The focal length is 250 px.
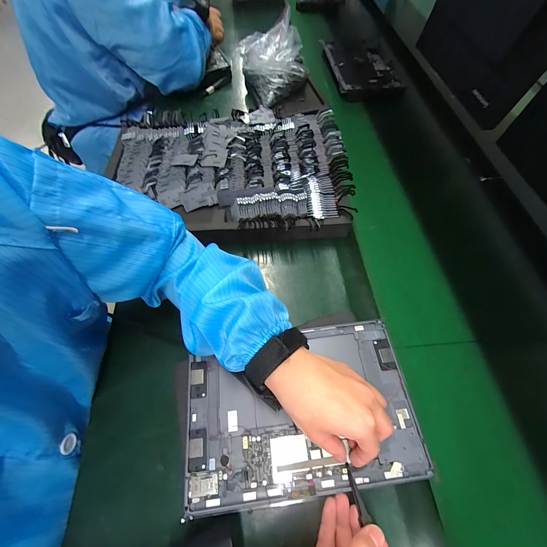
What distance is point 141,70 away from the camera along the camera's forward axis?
0.56m

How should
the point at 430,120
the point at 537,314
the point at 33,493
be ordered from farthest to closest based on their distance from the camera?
the point at 430,120 > the point at 537,314 > the point at 33,493

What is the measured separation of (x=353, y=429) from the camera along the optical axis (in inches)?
8.22

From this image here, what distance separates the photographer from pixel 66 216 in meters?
0.21

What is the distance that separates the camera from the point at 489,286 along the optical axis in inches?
22.88

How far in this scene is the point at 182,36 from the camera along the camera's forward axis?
538 mm

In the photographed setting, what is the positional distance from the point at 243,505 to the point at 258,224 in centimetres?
34.7

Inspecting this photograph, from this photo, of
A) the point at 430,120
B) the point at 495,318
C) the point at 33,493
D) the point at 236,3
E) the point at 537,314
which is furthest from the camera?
the point at 236,3

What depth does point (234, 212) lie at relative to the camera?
1.363 ft

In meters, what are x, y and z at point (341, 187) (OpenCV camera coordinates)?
(0.115, -0.147, 0.425)

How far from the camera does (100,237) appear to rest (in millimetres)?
233

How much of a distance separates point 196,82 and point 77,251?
0.59 m

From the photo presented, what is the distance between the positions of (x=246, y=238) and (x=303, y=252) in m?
0.10

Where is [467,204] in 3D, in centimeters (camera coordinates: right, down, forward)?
(45.3, -16.0, 58.3)

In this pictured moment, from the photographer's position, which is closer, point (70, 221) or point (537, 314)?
point (70, 221)

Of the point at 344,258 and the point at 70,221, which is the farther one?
the point at 344,258

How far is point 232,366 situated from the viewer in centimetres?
24.4

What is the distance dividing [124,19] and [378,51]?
0.68 metres

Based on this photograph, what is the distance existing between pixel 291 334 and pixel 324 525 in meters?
0.18

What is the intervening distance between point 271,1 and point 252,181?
91.0cm

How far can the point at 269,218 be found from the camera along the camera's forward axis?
40.1cm

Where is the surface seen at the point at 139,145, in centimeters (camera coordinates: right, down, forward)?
(-26.0, -25.0, 48.7)

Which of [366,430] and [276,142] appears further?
[276,142]
